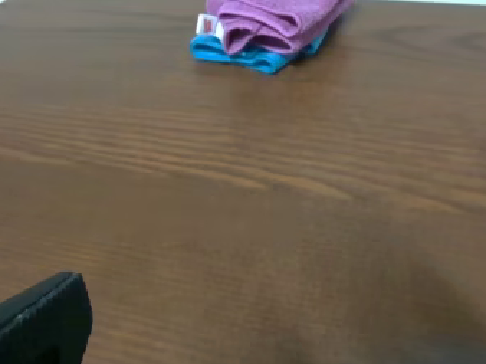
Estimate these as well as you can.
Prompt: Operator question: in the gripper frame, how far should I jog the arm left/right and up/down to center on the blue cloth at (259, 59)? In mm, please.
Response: Go 40 mm left and 66 mm down.

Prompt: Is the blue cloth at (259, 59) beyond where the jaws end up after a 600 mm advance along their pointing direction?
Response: no

